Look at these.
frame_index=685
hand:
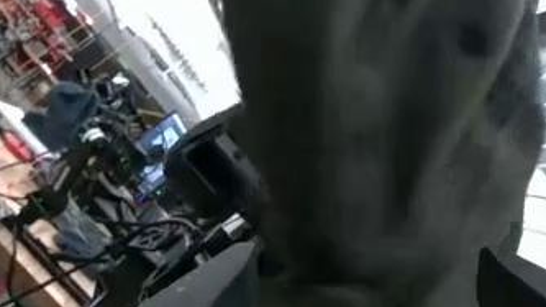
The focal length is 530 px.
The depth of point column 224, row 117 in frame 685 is 30.1cm.
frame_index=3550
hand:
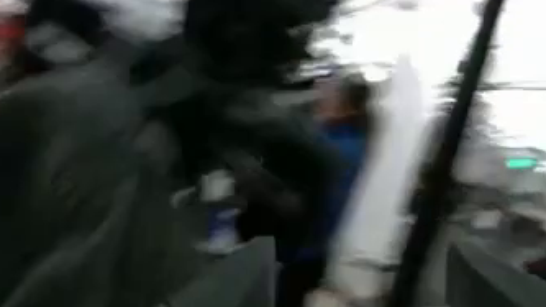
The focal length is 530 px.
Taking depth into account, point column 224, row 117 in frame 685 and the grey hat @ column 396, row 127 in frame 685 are 19.2cm apart.
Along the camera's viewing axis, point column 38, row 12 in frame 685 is 516.8cm out.
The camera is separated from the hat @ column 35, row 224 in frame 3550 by 18.8cm.
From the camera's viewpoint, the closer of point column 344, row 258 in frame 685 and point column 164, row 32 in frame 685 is point column 344, row 258 in frame 685.
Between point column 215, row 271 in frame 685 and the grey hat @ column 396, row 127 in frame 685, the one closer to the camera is point column 215, row 271 in frame 685.
